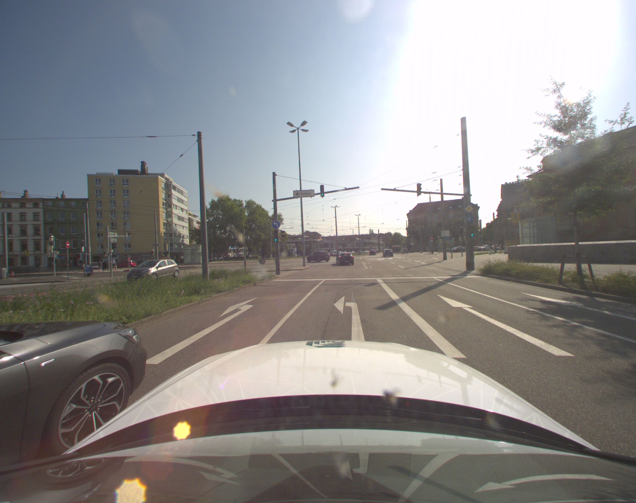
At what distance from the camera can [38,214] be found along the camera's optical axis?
186 feet

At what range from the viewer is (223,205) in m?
71.8

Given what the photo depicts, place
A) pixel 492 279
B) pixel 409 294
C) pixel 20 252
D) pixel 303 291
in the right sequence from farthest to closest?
pixel 20 252
pixel 492 279
pixel 303 291
pixel 409 294

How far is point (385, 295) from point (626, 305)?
5946mm

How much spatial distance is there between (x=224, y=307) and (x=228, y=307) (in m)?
0.11

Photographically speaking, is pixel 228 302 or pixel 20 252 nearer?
pixel 228 302

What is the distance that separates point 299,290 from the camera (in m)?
9.64

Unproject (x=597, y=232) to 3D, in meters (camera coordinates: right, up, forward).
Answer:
(32.39, 1.98, 28.05)

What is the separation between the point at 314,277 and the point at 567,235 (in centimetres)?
2847

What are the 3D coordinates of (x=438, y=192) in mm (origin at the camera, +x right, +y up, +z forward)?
(8305, 4057, 17032)

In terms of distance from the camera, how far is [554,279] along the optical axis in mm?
9887

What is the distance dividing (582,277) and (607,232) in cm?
2885

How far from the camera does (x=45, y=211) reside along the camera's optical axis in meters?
56.7

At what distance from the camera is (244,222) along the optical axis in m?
71.4

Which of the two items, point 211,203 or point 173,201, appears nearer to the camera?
point 173,201

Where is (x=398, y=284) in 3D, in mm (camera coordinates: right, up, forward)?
(3513, -1543, 10946)

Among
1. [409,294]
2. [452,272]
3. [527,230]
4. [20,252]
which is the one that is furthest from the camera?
[20,252]

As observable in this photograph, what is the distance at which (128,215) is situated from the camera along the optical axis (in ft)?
196

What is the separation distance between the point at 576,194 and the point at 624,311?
17.4ft

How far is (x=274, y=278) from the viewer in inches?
549

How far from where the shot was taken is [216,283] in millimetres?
9064

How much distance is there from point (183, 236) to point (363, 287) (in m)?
77.6

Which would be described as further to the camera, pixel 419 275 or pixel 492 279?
pixel 419 275
